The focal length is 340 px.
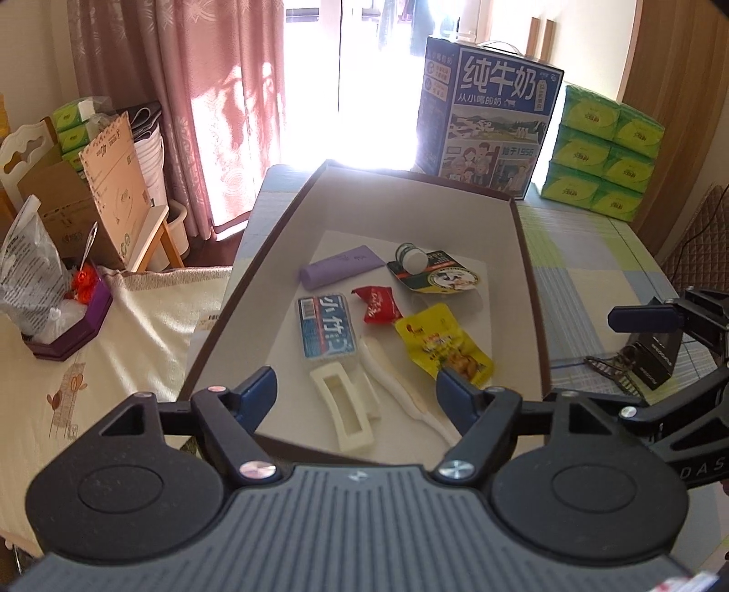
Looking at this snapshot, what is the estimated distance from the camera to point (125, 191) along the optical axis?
34.78 inches

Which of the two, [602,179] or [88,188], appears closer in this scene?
[602,179]

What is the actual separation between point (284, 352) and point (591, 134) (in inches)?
25.97

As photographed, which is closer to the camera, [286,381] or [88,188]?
[286,381]

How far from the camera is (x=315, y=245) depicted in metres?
0.448

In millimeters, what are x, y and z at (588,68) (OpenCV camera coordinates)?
(579, -557, 564)

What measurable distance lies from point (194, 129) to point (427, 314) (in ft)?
4.492

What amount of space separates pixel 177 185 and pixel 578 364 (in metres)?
1.610

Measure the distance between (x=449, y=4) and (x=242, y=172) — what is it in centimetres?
134.9

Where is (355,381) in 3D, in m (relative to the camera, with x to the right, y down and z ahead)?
(-0.002, 0.087, 0.313)

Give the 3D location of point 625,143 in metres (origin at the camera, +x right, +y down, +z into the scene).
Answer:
(0.540, -0.295, 0.476)

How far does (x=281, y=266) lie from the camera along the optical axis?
0.335m

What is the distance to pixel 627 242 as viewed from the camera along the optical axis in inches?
21.16

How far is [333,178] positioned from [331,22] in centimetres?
124.6

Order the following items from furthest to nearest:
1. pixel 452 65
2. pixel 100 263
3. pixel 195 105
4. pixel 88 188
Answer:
1. pixel 195 105
2. pixel 100 263
3. pixel 88 188
4. pixel 452 65

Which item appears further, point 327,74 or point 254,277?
point 327,74

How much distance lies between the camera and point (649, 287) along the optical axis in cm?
45.2

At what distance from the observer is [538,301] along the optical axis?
0.261 m

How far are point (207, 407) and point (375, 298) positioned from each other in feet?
0.941

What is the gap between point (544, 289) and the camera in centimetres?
43.2

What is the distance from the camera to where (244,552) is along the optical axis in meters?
0.038

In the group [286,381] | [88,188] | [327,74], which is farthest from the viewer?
[327,74]

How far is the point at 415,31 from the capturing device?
1440 mm
